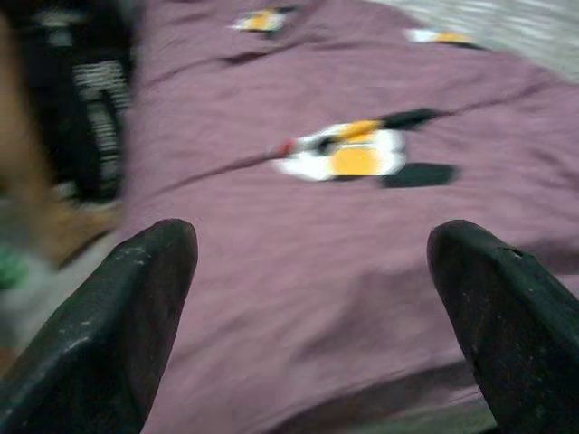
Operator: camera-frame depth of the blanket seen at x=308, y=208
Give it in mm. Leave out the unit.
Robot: 249
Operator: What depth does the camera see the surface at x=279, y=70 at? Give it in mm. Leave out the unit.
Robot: 463
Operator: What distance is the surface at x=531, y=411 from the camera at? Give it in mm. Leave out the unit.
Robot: 64
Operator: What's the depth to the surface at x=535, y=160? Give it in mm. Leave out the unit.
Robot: 250
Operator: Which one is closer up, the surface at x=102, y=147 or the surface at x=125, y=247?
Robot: surface at x=125, y=247
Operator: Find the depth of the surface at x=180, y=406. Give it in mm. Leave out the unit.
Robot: 162
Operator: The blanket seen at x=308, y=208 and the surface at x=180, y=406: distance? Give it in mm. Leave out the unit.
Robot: 138
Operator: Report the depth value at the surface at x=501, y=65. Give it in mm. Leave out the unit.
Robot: 389
